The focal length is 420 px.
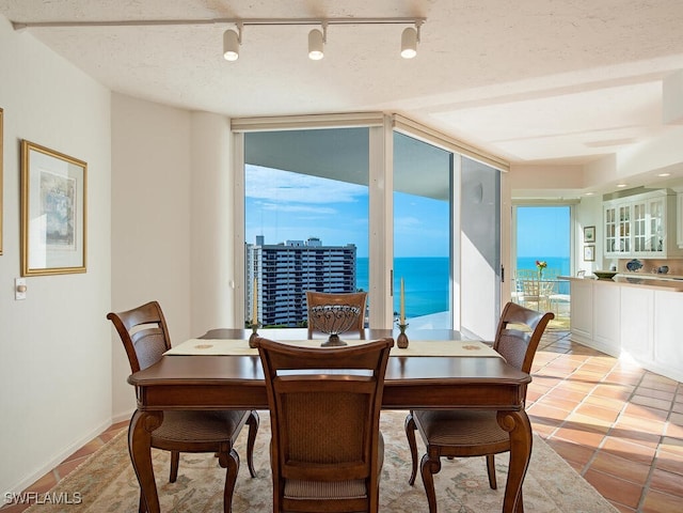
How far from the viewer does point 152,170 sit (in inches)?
129

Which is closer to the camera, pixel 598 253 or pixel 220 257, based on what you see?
pixel 220 257

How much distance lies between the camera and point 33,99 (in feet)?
7.61

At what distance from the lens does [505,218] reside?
5152 mm

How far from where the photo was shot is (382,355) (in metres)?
1.29

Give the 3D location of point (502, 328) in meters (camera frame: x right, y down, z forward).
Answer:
(0.85, 0.38, 2.21)

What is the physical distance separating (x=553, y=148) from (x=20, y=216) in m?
5.11

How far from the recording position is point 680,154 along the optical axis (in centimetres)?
427

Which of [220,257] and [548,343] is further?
[548,343]

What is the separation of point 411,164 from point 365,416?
3345mm

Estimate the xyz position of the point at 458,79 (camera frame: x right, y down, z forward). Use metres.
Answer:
(0.82, -1.24, 2.94)

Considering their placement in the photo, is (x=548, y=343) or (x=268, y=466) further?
(x=548, y=343)

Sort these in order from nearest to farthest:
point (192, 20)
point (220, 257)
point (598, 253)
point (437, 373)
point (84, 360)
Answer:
point (437, 373)
point (192, 20)
point (84, 360)
point (220, 257)
point (598, 253)

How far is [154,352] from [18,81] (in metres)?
1.60

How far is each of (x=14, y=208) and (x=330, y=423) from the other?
202cm

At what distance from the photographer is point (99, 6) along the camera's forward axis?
203 cm

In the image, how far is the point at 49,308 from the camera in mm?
2441

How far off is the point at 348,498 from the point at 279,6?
2.15 m

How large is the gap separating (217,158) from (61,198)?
4.25 feet

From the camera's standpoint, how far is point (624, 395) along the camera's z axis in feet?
11.7

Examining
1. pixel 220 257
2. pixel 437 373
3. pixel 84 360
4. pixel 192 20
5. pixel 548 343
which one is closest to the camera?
pixel 437 373

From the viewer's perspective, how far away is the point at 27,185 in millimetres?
2250

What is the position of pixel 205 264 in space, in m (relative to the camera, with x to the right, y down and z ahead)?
(-1.14, 0.07, 3.53)
